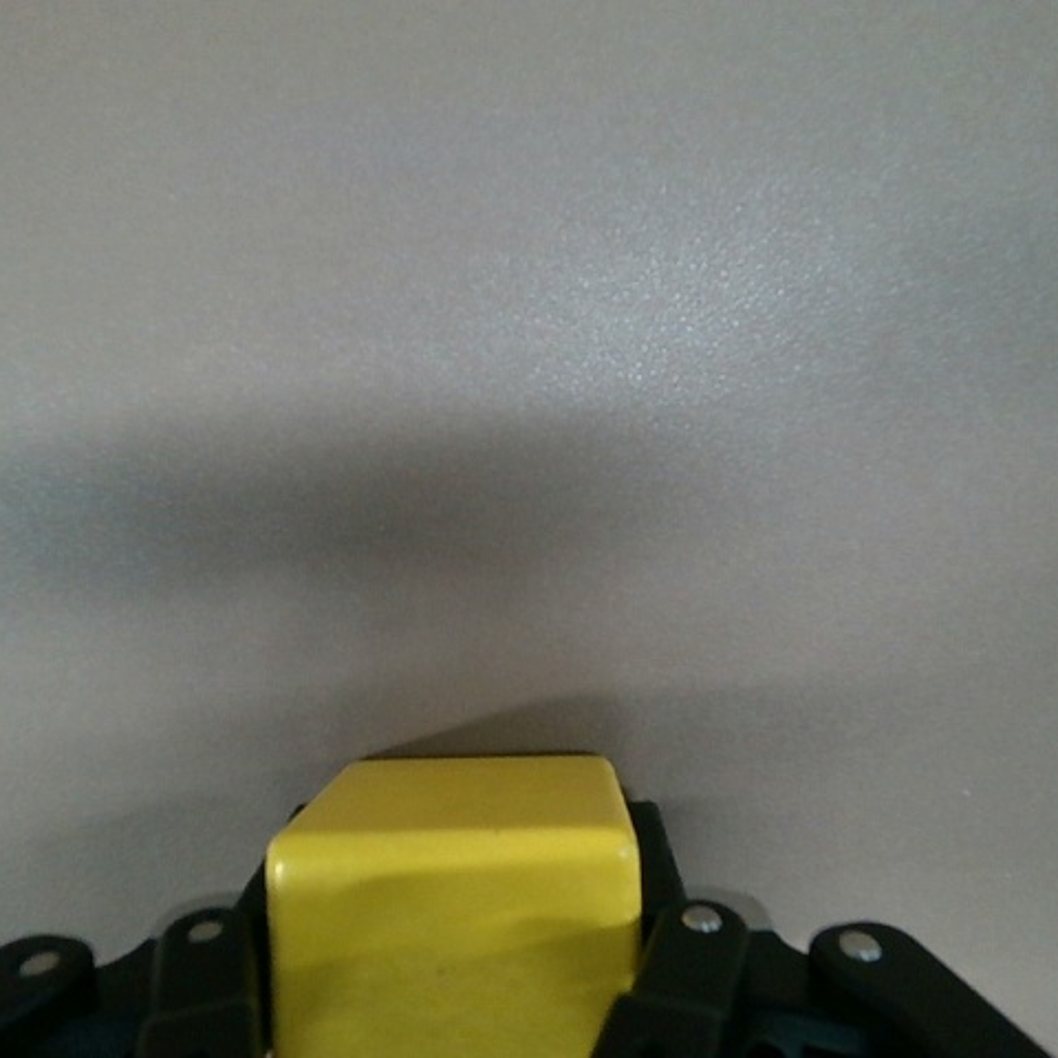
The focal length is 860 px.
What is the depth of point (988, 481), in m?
0.15
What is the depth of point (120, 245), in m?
0.14
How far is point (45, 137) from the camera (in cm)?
14.2
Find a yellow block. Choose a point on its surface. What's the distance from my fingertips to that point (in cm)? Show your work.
Where the fingertips would meet: pixel (476, 843), depth ~ 16.4 cm
Yellow block: pixel (455, 898), depth ~ 11.2 cm
Forward = object depth - fingertip depth = 11.2 - 16.4 = -5.2 cm
Right of the fingertips ~ 0.1 cm
Down from the fingertips ~ -1.1 cm
Straight-line distance = sqrt(forward**2 + right**2 + down**2) = sqrt((-5.2)**2 + 0.1**2 + (-1.1)**2) = 5.3 cm
